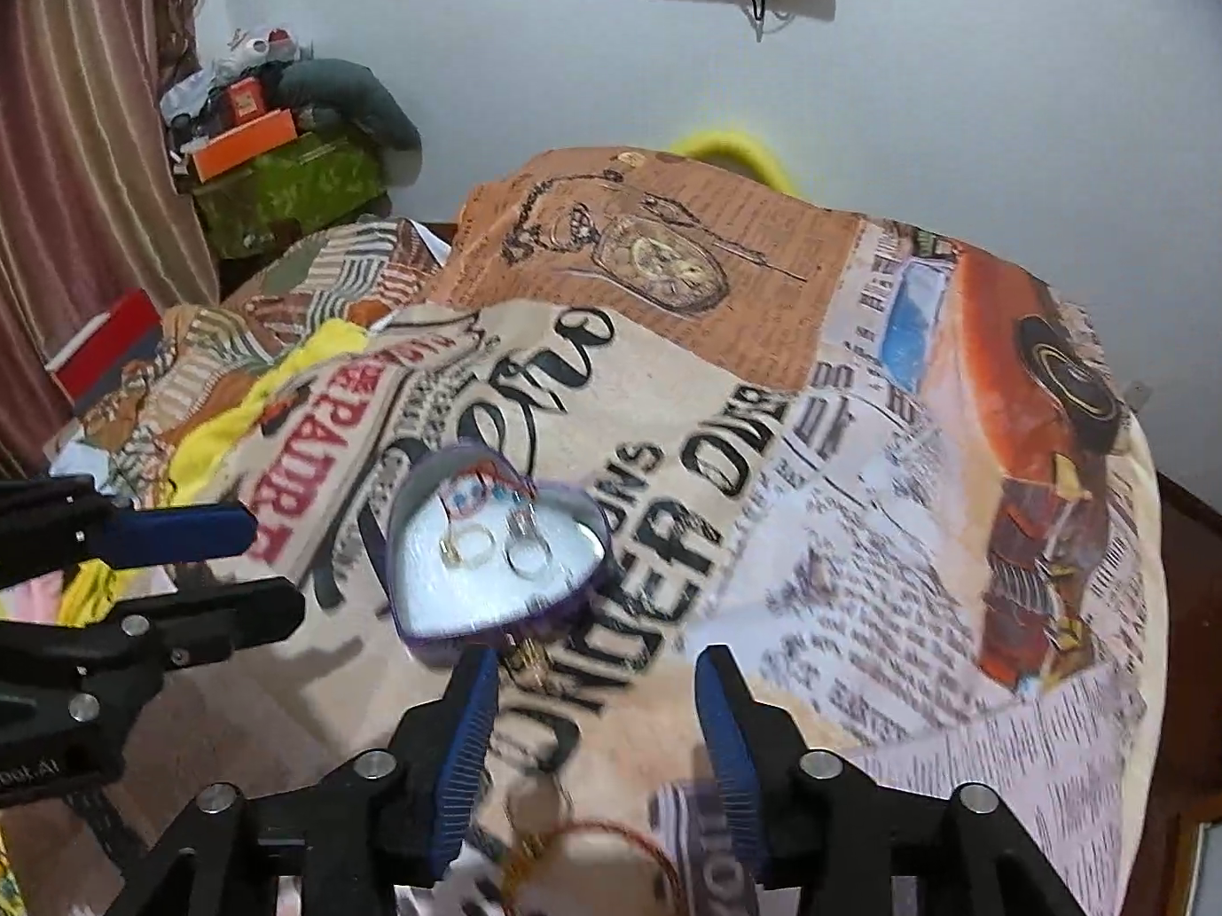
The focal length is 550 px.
For the purple heart-shaped tin near (413, 526), the width is 4 inches.
The camera depth at the bedspread near (874, 517) is 12 inches.
